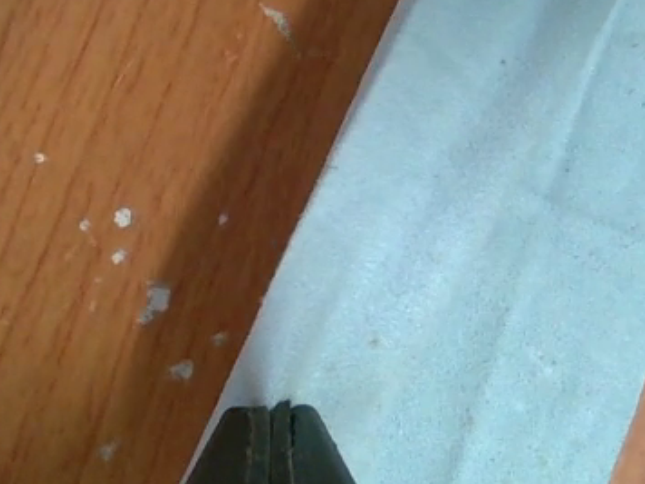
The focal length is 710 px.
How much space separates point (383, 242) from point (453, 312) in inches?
0.77

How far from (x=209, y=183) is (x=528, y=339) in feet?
0.20

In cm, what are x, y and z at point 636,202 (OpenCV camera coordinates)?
(5.8, -0.8, 13.6)

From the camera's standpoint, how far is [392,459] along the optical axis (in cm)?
12.2

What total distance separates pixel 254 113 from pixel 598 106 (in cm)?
6.4

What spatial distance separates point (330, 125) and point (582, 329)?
0.190 ft

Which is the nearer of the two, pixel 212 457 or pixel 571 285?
pixel 212 457

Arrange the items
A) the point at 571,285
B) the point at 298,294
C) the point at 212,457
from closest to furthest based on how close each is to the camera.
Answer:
1. the point at 212,457
2. the point at 298,294
3. the point at 571,285

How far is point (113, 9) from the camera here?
0.12 metres

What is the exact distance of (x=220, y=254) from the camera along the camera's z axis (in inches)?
4.74

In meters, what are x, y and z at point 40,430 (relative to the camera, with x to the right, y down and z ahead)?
(-0.045, 0.030, 0.112)

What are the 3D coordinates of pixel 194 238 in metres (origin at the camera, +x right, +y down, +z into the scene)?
(-0.022, -0.001, 0.120)

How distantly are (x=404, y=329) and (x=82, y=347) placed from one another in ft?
0.17

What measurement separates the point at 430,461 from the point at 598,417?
0.106 feet

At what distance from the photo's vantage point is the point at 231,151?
12.2 centimetres

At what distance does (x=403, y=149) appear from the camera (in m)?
0.12

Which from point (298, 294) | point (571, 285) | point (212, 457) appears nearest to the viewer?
point (212, 457)

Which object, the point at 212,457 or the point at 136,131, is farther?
the point at 136,131

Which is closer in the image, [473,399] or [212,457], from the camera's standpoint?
[212,457]

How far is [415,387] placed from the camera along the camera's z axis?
123 millimetres

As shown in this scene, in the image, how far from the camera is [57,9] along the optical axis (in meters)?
0.12

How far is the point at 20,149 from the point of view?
0.12 meters

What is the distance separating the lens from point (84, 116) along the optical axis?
117mm
